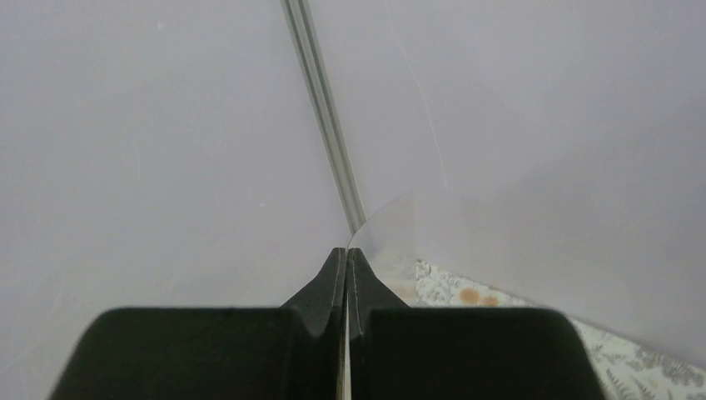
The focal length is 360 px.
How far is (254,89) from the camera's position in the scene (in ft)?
1.861

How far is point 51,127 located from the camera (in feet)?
1.272

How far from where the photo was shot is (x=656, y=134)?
390 mm

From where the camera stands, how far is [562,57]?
1.320 ft

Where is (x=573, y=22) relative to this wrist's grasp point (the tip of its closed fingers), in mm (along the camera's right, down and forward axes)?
(237, -213, 231)

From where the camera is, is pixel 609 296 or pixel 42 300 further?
pixel 609 296

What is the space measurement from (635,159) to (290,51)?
0.518 metres

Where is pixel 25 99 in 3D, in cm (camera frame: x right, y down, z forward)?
(-34.1, -10.8, 36.7)

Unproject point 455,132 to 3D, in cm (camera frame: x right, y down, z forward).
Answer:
(15.4, -10.9, 54.5)

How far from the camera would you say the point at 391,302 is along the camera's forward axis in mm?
86

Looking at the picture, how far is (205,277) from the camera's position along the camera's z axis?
578mm

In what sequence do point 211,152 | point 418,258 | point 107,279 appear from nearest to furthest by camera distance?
point 107,279
point 211,152
point 418,258

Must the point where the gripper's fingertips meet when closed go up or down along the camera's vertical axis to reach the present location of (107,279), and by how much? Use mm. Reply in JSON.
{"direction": "down", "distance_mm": 81}

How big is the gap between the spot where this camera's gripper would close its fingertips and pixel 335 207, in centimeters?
64.1

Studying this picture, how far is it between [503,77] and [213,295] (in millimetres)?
550

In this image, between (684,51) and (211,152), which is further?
(211,152)

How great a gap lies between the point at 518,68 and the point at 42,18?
52.8 centimetres

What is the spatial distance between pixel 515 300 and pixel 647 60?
46.3 centimetres

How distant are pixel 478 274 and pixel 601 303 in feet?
0.696

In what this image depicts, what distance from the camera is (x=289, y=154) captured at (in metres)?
0.652

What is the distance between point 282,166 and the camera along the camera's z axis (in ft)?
2.123

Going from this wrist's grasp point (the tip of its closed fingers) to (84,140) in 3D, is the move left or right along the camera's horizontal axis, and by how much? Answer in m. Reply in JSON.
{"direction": "left", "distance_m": 0.313}

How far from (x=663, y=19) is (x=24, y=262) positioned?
708 millimetres

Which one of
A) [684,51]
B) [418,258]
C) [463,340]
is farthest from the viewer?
[418,258]

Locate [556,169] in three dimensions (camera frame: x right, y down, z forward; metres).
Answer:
(0.275, -0.047, 0.485)

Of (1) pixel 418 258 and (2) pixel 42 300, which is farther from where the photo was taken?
(1) pixel 418 258

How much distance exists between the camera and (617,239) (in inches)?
19.39
